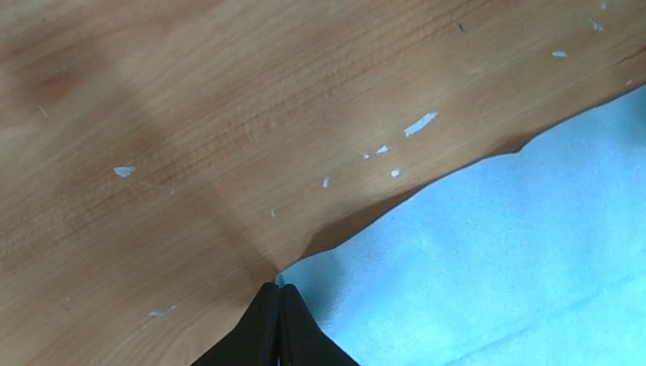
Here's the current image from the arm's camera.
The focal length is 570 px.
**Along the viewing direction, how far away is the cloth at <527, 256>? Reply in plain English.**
The cloth at <527, 256> is at a depth of 173 mm.

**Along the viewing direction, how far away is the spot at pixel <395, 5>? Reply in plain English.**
The spot at pixel <395, 5> is at a depth of 127 mm.

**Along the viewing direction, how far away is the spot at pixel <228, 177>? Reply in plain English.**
The spot at pixel <228, 177> is at a depth of 131 mm.

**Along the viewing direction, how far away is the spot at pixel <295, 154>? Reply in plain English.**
The spot at pixel <295, 154> is at a depth of 135 mm.

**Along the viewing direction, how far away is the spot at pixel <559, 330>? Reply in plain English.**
The spot at pixel <559, 330> is at a depth of 193 mm.

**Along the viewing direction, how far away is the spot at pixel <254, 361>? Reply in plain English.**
The spot at pixel <254, 361> is at a depth of 89 mm.

